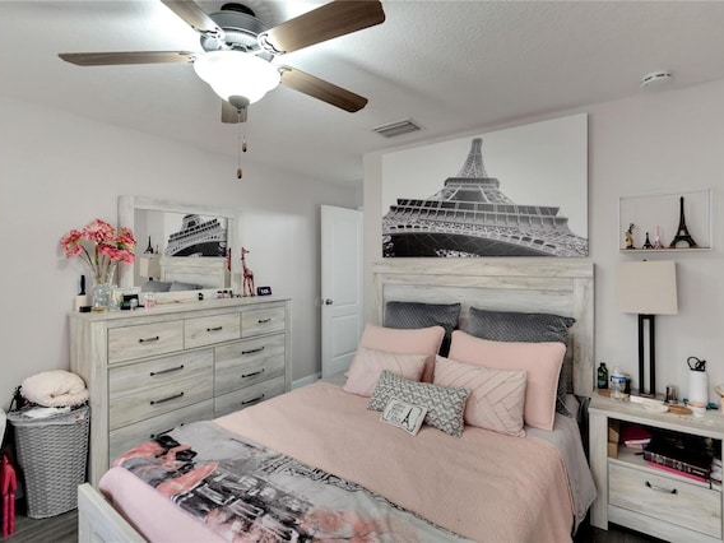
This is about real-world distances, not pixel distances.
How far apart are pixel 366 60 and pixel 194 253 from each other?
2259 mm

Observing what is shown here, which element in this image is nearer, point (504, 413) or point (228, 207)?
point (504, 413)

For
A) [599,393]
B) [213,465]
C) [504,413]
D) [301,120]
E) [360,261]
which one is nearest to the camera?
[213,465]

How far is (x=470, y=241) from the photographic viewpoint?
2843mm

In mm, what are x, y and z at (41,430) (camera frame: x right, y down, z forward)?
(-1859, 921, 2240)

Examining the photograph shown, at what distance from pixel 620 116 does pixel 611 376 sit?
164 centimetres

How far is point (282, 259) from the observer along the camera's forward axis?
408 centimetres

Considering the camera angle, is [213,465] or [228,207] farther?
[228,207]

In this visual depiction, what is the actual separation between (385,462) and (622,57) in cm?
224

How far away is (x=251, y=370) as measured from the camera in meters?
3.23

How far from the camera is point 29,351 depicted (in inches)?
96.4

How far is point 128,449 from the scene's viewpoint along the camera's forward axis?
249 cm

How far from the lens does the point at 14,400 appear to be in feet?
7.76

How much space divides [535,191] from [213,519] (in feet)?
8.39

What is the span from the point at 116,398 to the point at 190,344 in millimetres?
552

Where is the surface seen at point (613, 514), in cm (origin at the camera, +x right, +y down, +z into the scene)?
(138, 133, 200)

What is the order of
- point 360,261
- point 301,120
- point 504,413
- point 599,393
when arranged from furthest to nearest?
1. point 360,261
2. point 301,120
3. point 599,393
4. point 504,413

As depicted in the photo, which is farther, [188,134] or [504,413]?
[188,134]

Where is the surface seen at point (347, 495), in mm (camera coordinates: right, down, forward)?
(-52, 819, 1372)

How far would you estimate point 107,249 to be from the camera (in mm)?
2608

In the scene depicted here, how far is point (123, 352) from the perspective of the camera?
2.46 metres

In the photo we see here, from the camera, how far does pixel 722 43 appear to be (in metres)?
1.68

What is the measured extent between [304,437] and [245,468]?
1.14 ft
